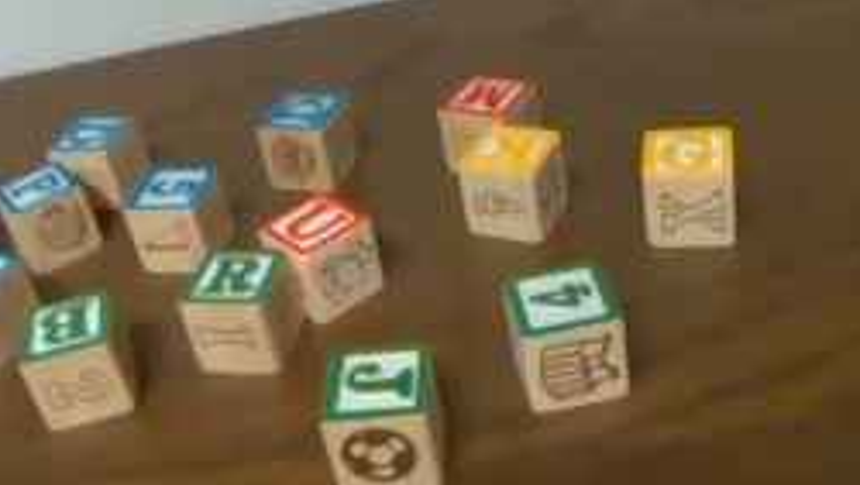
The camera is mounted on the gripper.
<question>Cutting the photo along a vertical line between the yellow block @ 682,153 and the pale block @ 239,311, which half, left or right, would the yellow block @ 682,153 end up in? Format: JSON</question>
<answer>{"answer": "right"}</answer>
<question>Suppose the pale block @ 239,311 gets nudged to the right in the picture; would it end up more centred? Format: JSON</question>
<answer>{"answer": "yes"}</answer>
